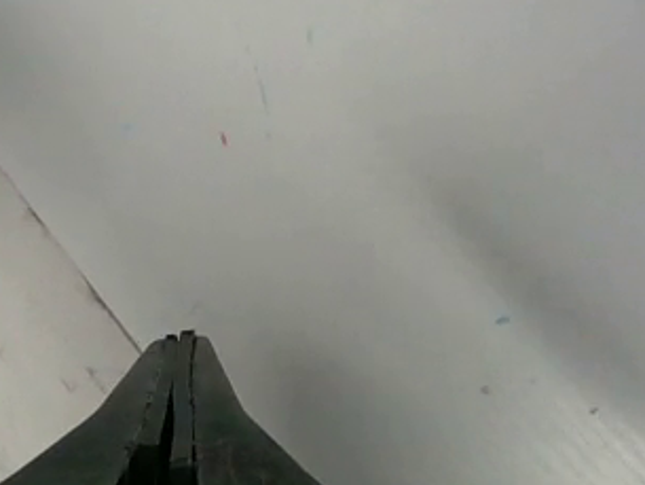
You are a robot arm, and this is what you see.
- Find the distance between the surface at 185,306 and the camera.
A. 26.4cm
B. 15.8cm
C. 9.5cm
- A. 26.4cm
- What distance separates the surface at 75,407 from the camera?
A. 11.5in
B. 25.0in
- A. 11.5in
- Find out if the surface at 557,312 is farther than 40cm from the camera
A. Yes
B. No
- B. No
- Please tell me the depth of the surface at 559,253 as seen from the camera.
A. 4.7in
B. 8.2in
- B. 8.2in
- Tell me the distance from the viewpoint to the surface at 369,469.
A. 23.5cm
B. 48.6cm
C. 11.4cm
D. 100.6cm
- A. 23.5cm
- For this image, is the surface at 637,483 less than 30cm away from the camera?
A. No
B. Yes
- B. Yes
